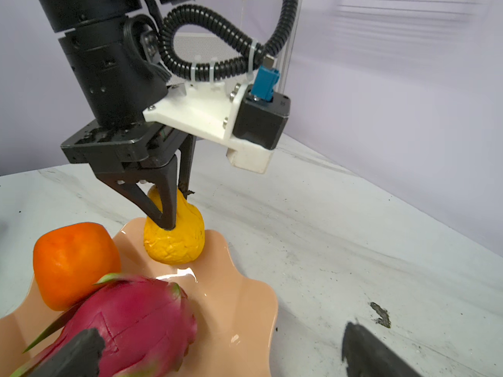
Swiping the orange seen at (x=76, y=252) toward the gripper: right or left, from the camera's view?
Right
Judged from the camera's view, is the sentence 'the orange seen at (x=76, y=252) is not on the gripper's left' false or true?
False
